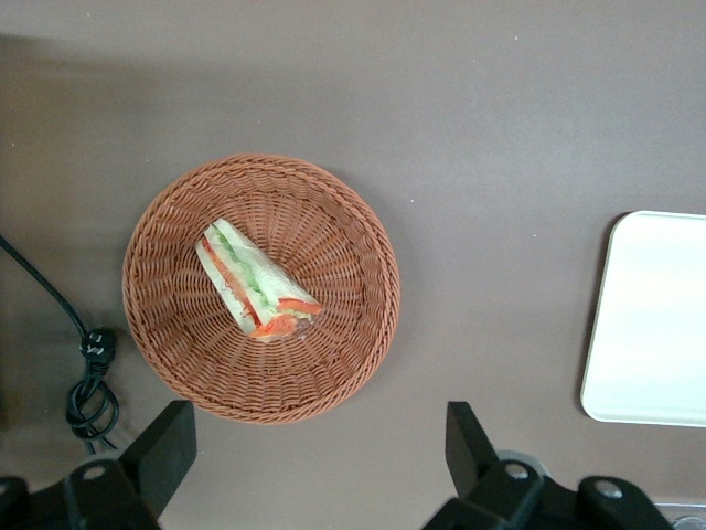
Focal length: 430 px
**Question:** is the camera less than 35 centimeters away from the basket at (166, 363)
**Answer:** nope

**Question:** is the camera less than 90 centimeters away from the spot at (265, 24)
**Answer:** yep

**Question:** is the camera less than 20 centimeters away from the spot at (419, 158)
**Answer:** nope

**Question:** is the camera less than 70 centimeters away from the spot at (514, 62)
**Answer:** yep

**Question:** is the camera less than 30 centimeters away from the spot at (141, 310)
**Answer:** nope

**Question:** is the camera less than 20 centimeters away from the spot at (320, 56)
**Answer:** nope

